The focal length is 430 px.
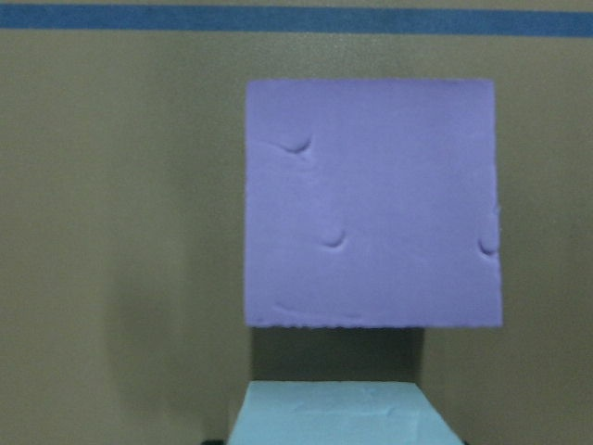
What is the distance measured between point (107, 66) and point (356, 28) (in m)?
0.098

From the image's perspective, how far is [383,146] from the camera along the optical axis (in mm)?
103

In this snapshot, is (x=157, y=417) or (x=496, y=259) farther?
(x=157, y=417)

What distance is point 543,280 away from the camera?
0.527ft

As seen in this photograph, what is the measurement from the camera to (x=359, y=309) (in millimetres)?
101

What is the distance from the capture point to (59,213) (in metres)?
0.165

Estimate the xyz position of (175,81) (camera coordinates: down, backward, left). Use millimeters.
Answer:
(-54, -166, 47)

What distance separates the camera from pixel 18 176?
166 mm

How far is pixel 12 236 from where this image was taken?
16.5cm

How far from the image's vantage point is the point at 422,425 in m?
0.121

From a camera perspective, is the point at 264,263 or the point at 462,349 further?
the point at 462,349

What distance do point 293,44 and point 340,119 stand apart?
0.077m

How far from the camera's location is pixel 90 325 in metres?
0.162

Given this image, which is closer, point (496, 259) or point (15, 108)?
point (496, 259)

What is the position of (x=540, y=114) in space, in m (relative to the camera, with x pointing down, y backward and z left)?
(-0.041, -0.164, -0.094)

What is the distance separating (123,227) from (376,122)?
4.26 inches

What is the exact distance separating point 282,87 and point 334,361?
0.103m

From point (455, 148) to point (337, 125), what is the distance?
0.029 metres

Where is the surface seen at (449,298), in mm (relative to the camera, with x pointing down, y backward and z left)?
(18, -101, -36)

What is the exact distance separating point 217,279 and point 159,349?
3.4 cm

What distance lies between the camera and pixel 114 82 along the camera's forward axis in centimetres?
16.7
